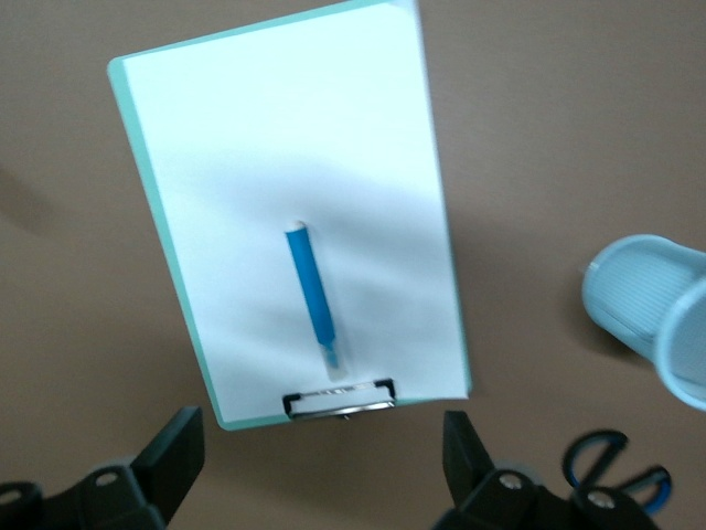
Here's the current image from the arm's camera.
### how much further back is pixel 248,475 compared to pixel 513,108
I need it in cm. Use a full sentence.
The depth of pixel 248,475 exceeds that of pixel 513,108 by 8.7 cm.

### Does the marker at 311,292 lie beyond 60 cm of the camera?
No.

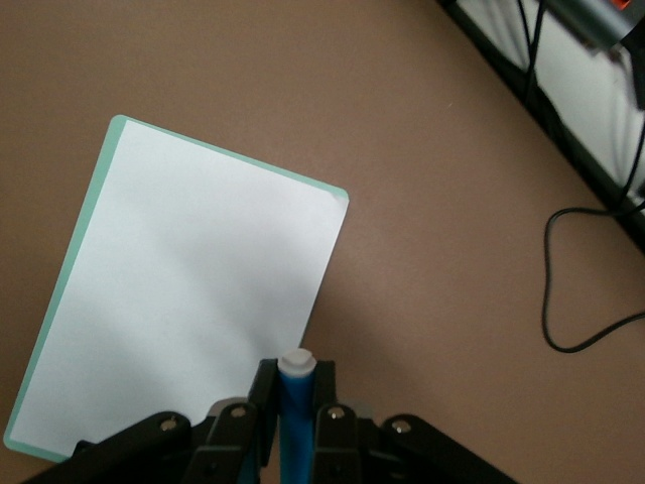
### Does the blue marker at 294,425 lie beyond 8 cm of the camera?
Yes.

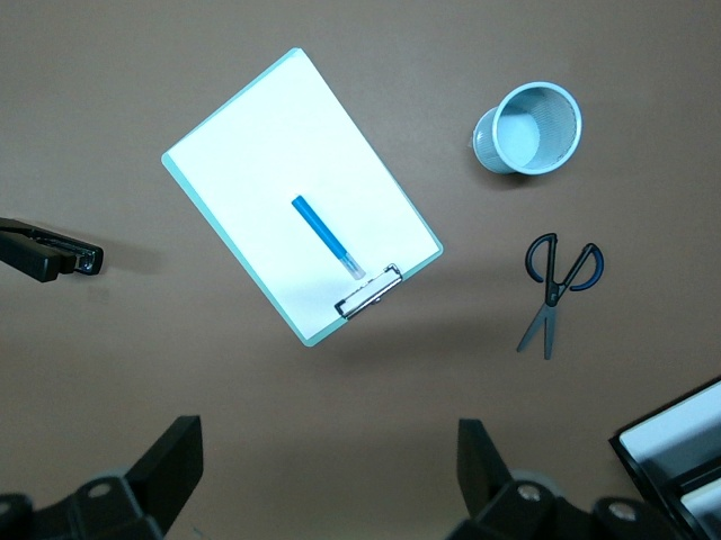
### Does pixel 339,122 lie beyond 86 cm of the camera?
No.

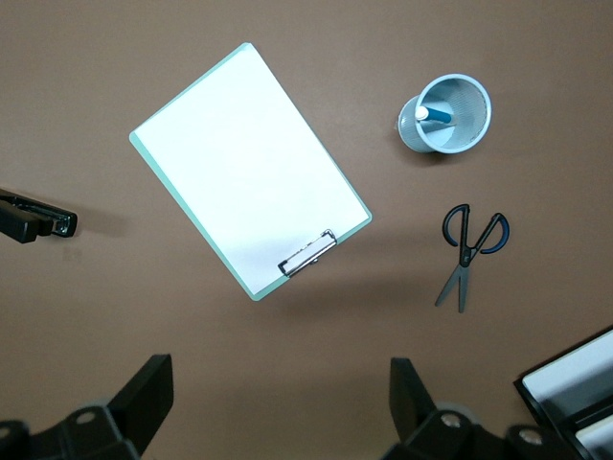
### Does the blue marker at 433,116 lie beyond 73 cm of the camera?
No.

